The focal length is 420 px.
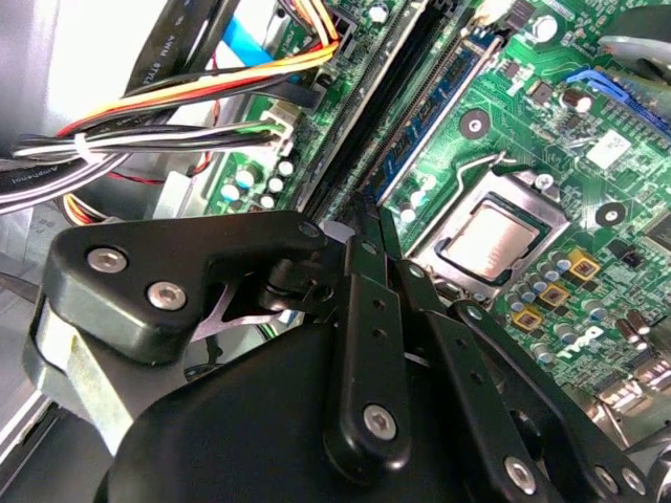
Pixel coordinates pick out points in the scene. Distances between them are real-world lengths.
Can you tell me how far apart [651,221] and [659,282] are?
0.036 metres

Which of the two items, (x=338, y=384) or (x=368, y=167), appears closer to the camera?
(x=338, y=384)

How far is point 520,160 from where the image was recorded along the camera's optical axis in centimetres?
17.0

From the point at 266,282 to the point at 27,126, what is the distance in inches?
6.61

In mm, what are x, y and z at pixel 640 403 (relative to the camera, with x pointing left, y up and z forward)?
(-170, -87, 229)

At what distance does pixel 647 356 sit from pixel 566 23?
17.7 centimetres

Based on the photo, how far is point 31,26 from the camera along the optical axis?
0.173 meters

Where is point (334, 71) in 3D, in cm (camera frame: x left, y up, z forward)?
(0.0, 6.5, 15.4)

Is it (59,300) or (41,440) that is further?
(41,440)

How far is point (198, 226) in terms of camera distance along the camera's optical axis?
0.315ft

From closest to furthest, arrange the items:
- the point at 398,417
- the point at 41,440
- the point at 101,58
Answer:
the point at 398,417
the point at 101,58
the point at 41,440

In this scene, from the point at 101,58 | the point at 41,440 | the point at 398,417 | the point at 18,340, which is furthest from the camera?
the point at 41,440

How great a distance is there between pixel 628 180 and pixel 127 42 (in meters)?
0.218

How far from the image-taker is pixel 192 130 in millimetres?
127

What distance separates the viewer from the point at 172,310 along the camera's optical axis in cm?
7.3

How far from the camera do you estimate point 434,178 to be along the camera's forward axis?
0.579ft

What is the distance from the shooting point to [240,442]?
60 mm

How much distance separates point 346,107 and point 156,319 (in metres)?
0.115

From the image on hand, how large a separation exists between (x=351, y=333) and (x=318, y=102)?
0.284 feet

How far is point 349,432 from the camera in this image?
0.063m

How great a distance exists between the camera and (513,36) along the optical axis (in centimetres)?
13.2

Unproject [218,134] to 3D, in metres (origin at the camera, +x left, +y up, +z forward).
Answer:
(0.037, 0.036, 0.132)
